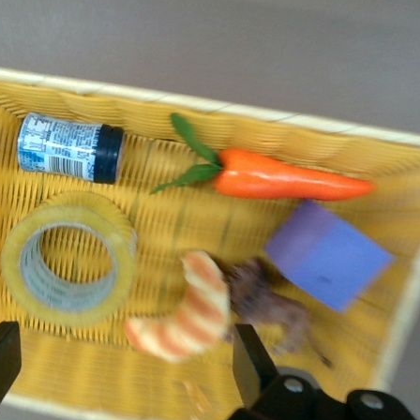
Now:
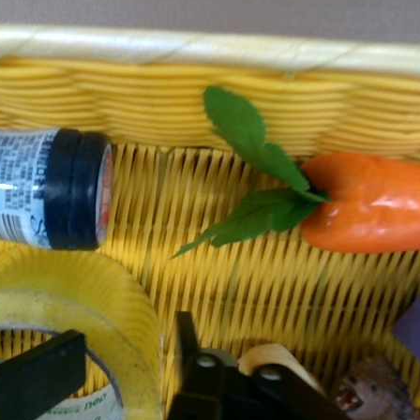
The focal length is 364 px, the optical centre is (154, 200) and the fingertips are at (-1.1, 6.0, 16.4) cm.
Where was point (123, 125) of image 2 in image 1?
[131, 125]
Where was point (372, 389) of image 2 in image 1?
[248, 273]
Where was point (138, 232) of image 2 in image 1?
[133, 182]
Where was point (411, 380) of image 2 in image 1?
[270, 276]
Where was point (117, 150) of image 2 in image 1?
[127, 137]
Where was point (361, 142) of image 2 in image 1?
[243, 144]
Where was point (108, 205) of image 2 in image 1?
[120, 164]
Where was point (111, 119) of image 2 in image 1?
[126, 121]
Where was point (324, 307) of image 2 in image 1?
[232, 234]
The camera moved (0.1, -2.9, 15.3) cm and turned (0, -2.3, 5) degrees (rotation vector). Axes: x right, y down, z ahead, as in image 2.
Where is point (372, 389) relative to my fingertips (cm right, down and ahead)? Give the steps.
Same point in image 1: (248, 273)
Lens distortion: small
Corrected for the turn = (248, 273) rotated by (0, 2.3, -5) degrees = (270, 265)
Shift in y = 265 - 389 = -124 px
Pixels from centre = 265 - 200 = 65 px
Depth = (focal length × move down - pixels from centre × move ahead) / shift = (364 × (-2.9) - 65 × 15.3) / (-124) = (-1055.6 - 994.5) / (-124) = -2050.1 / (-124) = 16.5 cm
Right of the camera ≈ 10.0 cm
Down from the camera ≈ 8.7 cm
Offset = (right, down, depth) - fingertips = (10.0, 8.7, 16.5) - (-1.1, 6.0, 16.4) = (11.1, 2.7, 0.1) cm
If I closed now, would that point be between the fingertips? no
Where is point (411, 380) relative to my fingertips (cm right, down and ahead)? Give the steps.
Same point in image 1: (270, 276)
Lens distortion: small
Corrected for the turn = (270, 276) rotated by (0, 2.3, -5) degrees = (293, 266)
Shift in x = 293 - 411 = -118 px
Pixels from centre = 293 - 154 = 139 px
Depth = (focal length × move right - pixels from centre × move ahead) / shift = (364 × 0.1 - 139 × 15.3) / (-118) = (36.4 - 2126.7) / (-118) = -2090.3 / (-118) = 17.7 cm
Right of the camera ≈ 12.6 cm
Down from the camera ≈ 8.9 cm
Offset = (right, down, depth) - fingertips = (12.6, 8.9, 17.7) - (-1.1, 6.0, 16.4) = (13.7, 2.9, 1.3) cm
If I closed now, would that point be between the fingertips? no
